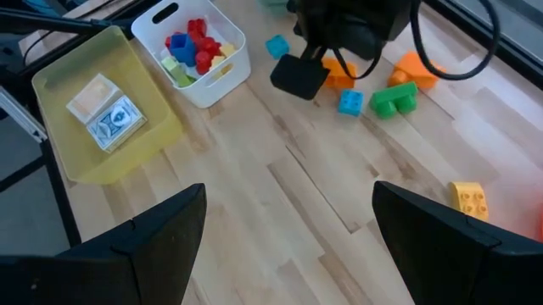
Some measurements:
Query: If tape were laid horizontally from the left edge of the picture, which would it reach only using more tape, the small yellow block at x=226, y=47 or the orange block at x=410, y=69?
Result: the orange block
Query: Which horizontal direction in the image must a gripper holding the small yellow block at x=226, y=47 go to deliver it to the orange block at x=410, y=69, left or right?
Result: right
